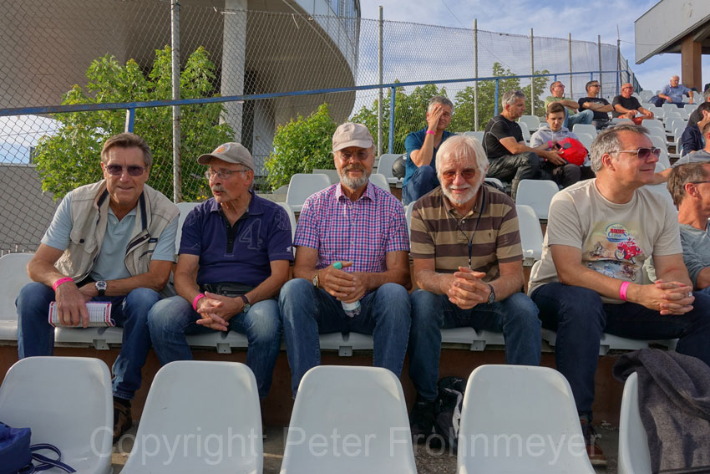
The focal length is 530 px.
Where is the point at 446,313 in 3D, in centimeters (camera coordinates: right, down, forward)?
(37, 31, 214)

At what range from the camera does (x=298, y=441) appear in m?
1.46

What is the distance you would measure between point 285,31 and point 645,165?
232 inches

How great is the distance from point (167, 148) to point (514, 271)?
2900 mm

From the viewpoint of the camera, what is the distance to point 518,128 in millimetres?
4750

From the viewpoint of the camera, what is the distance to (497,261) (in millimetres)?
2316

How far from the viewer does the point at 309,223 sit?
2475 millimetres

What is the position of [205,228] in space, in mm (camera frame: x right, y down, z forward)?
(-697, -39, 2461)

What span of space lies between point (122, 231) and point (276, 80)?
5856mm

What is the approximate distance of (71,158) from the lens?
14.2ft

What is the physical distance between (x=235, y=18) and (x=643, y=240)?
16.7 feet

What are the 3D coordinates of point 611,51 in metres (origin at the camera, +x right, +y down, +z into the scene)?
(6.64, -4.81, 13.65)

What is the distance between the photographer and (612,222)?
232 centimetres

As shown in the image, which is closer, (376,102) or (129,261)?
(129,261)

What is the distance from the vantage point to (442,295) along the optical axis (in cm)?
215

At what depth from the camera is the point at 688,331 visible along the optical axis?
2082 mm

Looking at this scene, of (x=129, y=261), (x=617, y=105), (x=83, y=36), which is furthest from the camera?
(x=617, y=105)

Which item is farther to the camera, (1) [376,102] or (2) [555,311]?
(1) [376,102]

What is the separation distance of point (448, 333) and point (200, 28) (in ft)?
19.7

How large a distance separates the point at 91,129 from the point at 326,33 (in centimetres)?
435

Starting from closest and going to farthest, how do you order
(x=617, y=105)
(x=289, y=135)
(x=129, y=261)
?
1. (x=129, y=261)
2. (x=289, y=135)
3. (x=617, y=105)

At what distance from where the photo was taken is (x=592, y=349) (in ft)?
6.53

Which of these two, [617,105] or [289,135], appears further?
[617,105]
